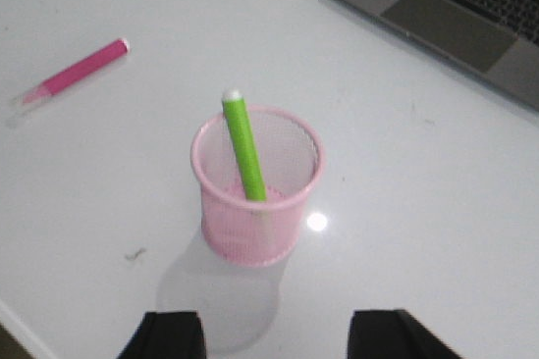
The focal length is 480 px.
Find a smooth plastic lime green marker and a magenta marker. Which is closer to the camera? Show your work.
Smooth plastic lime green marker: pixel (234, 105), depth: about 31.9 cm
Magenta marker: pixel (48, 88), depth: about 45.2 cm
Compare the depths: 31.9 < 45.2
Closer to the camera: smooth plastic lime green marker
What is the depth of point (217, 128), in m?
0.335
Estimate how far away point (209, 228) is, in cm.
36.2
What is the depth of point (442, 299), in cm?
38.6
